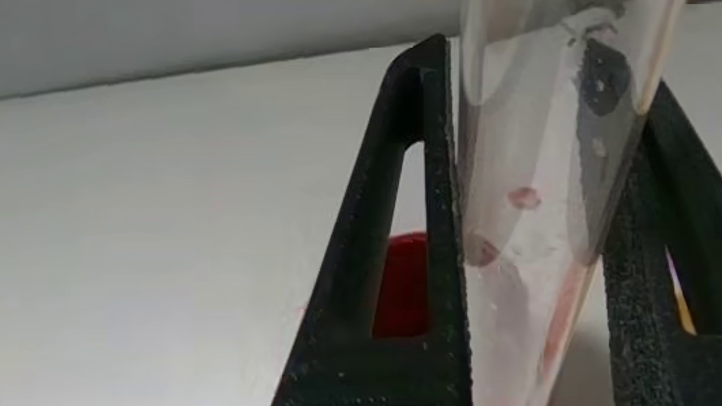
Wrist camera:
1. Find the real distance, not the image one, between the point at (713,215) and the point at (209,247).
0.370 m
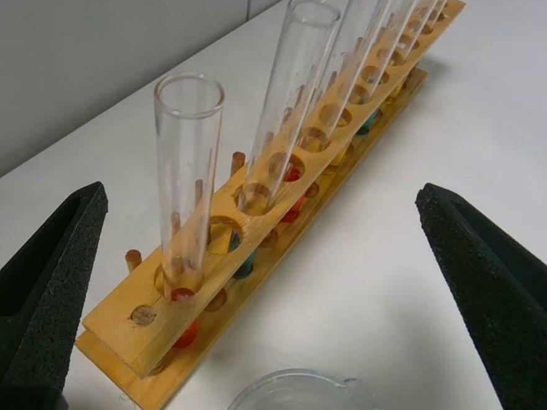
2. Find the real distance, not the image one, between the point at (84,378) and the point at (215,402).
0.079 m
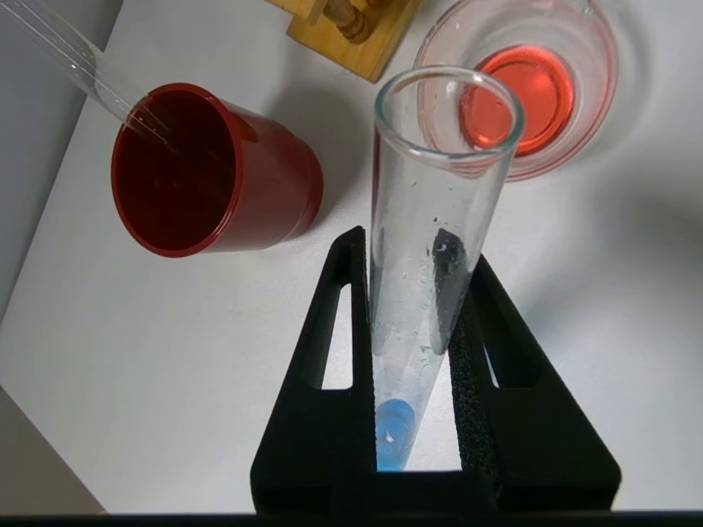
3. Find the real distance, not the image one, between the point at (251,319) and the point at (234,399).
0.059 m
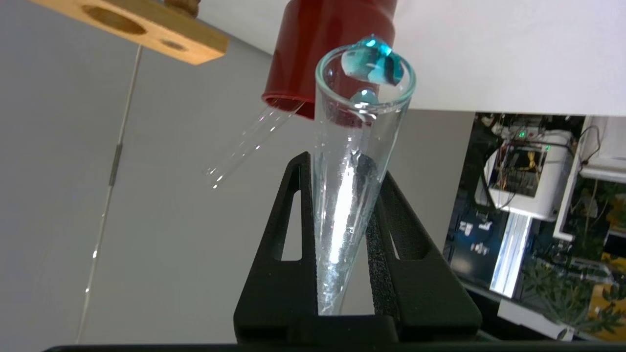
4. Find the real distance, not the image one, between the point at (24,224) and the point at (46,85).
0.126 m
